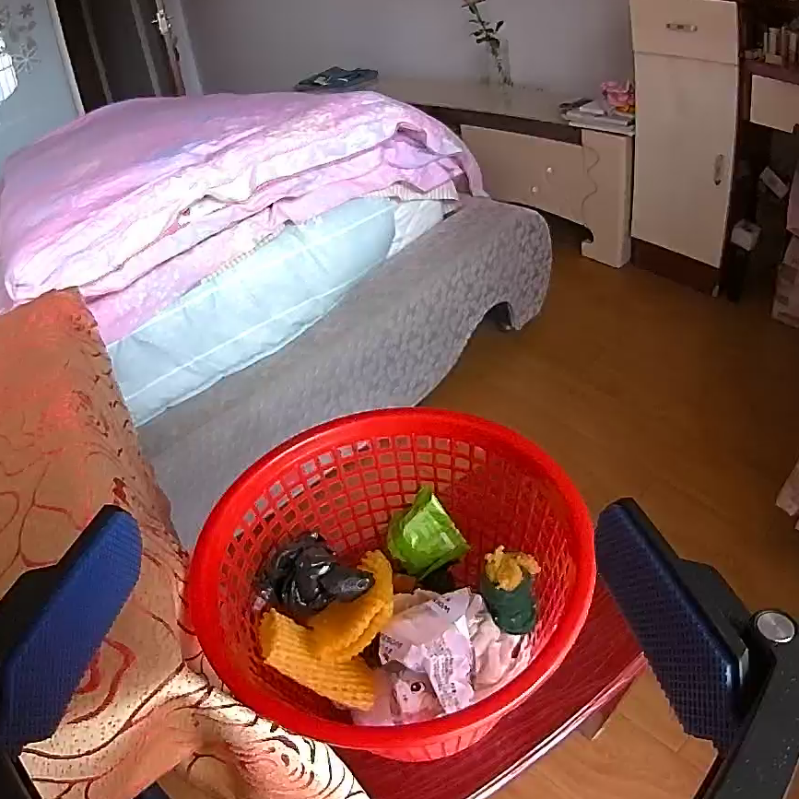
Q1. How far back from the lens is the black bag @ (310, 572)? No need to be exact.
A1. 31 cm.

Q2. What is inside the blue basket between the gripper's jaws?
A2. The basket is red, not blue, and it holds wrappers, a black bag and some yellow material.

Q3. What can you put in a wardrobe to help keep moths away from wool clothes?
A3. Cedar blocks or lavender sachets

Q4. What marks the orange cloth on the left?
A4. Dark, swirling curved lines

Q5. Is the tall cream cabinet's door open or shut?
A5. The tall cream cabinet's door is shut.

